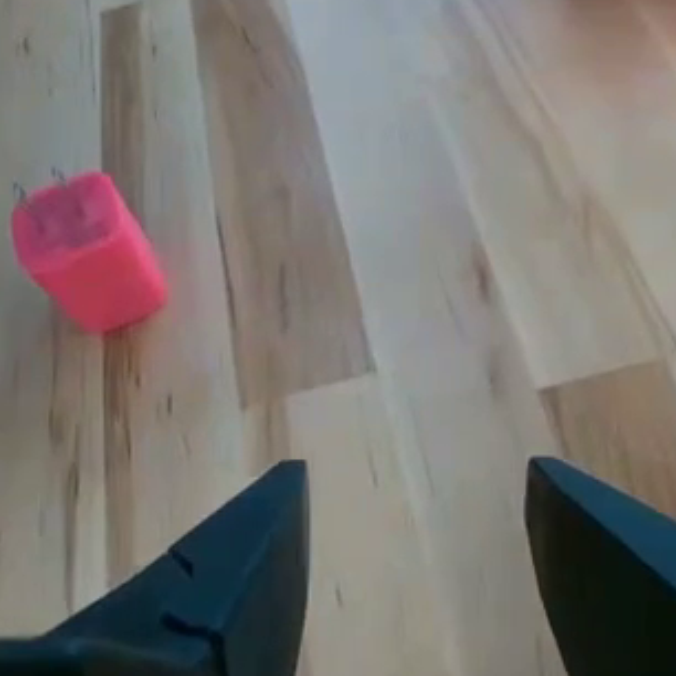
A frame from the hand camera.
the pink adapter grasp width (centimeters) ... 3.5
the pink adapter measured length (centimeters) ... 4.9
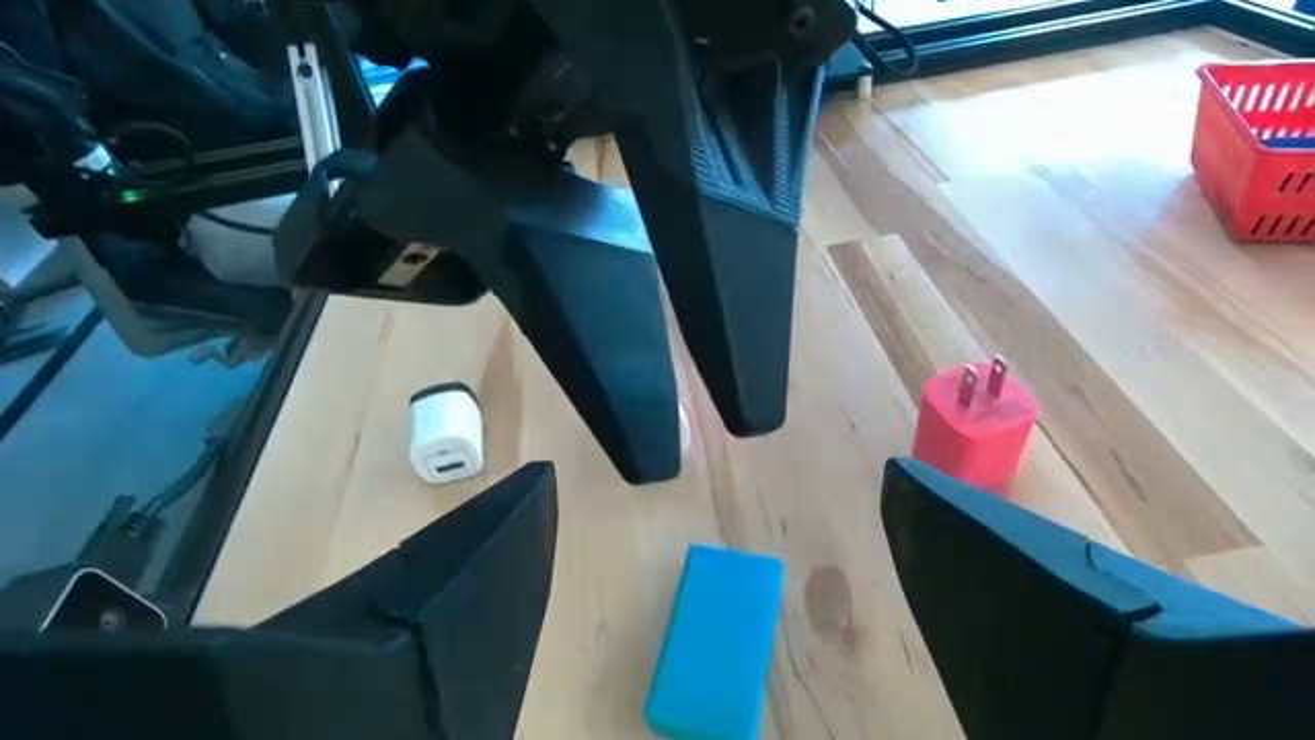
the white adapter at (444, 412) grasp width (centimeters) ... 2.9
the white adapter at (444, 412) measured length (centimeters) ... 4.3
